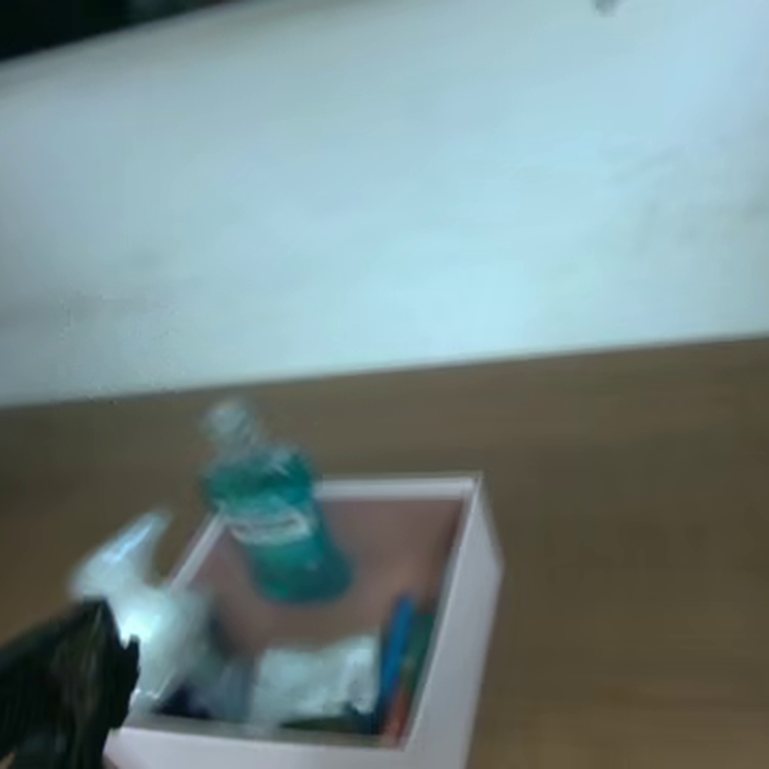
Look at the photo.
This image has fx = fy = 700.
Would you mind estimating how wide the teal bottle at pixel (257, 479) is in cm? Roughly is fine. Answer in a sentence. A gripper closing on the teal bottle at pixel (257, 479) needs an opening of about 7 centimeters.
